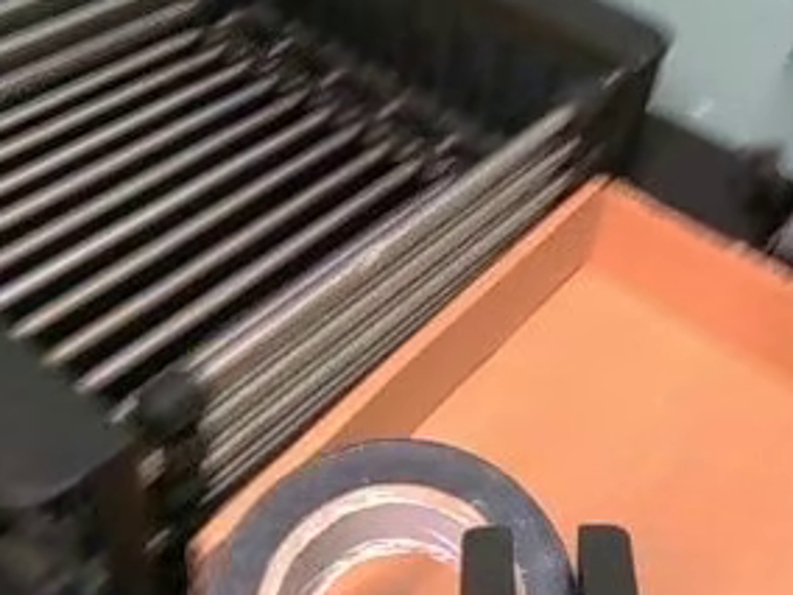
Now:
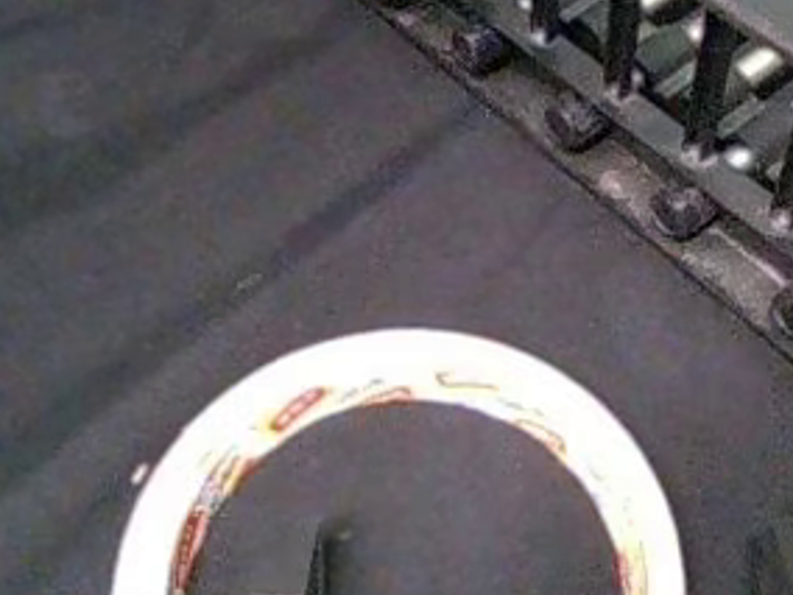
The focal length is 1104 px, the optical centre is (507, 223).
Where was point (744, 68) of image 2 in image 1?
hidden
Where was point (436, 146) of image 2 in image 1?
out of view
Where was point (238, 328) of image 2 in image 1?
out of view
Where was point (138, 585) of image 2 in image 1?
out of view
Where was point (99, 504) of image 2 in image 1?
out of view
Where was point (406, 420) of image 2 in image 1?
out of view
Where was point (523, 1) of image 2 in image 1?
out of view
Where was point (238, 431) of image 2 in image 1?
out of view
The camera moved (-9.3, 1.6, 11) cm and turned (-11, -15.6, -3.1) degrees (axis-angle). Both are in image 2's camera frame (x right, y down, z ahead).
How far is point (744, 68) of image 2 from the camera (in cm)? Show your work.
In image 1: hidden, so can't triangulate
Estimated depth ≈ 24.5 cm
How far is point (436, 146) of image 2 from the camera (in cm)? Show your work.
In image 1: out of view, so can't triangulate
Estimated depth ≈ 25.2 cm
